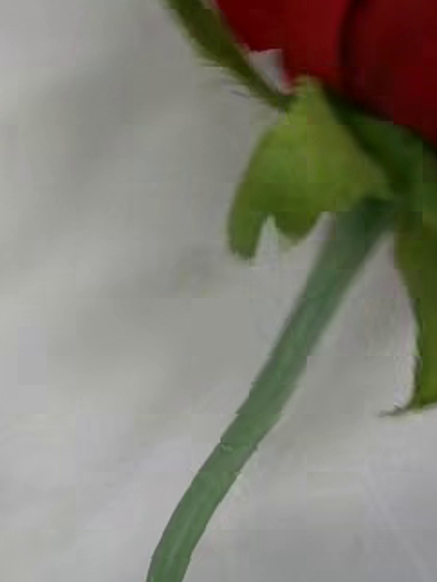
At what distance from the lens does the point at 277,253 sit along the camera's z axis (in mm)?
131

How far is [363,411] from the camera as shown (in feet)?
0.46

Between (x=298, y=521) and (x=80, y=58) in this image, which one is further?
(x=298, y=521)

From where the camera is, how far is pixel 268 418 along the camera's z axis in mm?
137

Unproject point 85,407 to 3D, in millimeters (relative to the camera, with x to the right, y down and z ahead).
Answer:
(-25, 22, 131)

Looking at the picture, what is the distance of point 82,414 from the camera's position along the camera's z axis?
0.13m

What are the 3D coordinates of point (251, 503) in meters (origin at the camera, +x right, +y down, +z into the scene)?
(0.006, 0.042, 0.140)

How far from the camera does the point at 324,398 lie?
0.14 metres

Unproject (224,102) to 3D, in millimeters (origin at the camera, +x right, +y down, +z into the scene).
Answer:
(1, -33, 124)

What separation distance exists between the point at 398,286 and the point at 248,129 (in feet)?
0.13

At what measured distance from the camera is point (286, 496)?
0.14 m

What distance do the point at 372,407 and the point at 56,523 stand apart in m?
0.07

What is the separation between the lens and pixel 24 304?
12.5cm

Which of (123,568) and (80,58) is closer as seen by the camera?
(80,58)

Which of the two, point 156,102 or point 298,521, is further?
point 298,521

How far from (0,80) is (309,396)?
0.08 m

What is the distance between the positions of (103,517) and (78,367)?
0.101 ft

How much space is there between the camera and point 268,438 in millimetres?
138

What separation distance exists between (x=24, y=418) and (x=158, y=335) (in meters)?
0.03

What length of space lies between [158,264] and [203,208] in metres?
0.01

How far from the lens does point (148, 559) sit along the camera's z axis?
0.457 feet
